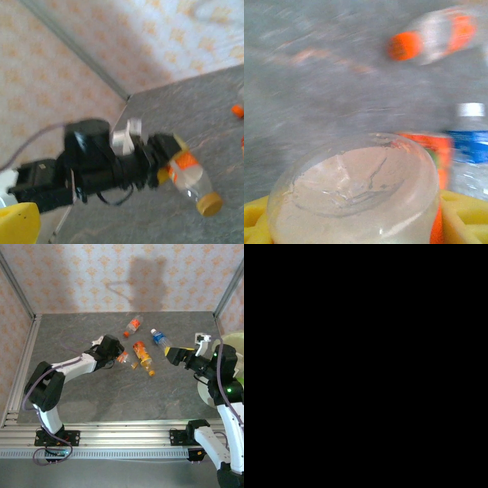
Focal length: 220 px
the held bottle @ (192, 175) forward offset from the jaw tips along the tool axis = 23.0 centimeters
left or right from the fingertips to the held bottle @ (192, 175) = right
